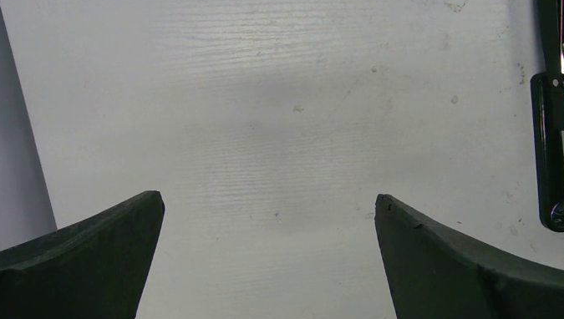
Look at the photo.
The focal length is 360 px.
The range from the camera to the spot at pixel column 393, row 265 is 12.4 centimeters.
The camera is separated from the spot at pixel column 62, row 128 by 30.9 centimeters.
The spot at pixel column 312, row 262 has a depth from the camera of 34.9 centimeters.
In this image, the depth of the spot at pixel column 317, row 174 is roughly 32.7 centimeters.
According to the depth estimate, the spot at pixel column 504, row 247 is 35.2 centimeters from the camera.
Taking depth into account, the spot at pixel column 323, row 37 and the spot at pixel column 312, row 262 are 20.7 centimeters apart.
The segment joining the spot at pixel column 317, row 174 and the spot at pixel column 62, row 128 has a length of 22.6 centimeters.
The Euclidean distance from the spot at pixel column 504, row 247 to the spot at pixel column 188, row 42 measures 35.1 centimeters.
